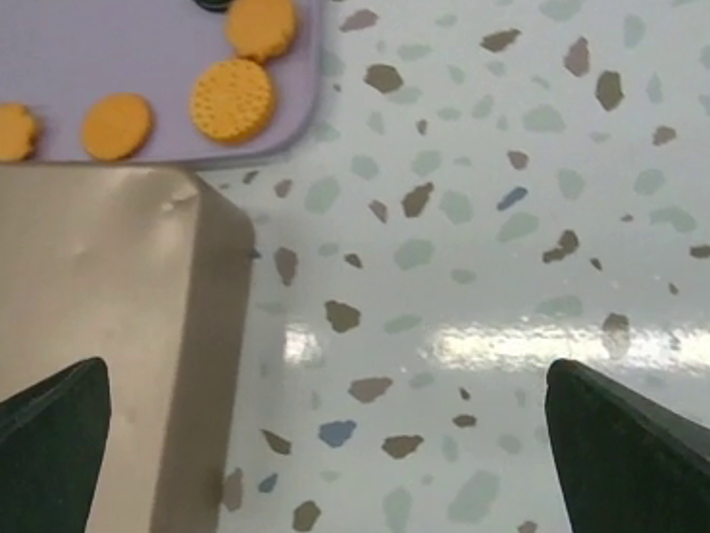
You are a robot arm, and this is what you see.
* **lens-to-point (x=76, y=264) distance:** 34cm
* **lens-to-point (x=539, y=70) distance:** 38cm
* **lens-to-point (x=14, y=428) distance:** 10cm
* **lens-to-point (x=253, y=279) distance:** 39cm
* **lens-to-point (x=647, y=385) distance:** 33cm
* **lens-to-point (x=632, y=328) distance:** 34cm
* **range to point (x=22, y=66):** 46cm
